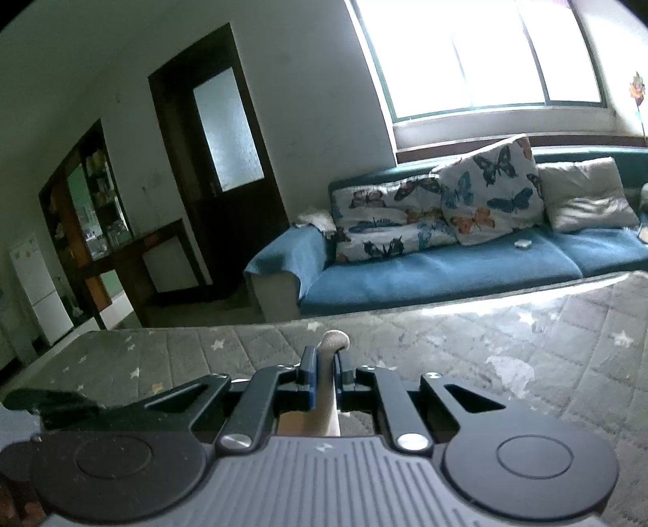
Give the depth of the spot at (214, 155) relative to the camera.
90.3in

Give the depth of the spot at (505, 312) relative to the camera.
10.9in

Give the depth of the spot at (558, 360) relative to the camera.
7.6in

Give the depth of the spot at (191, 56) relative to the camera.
65.0in

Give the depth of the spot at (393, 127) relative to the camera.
80.8in

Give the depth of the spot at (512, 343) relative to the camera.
9.2in

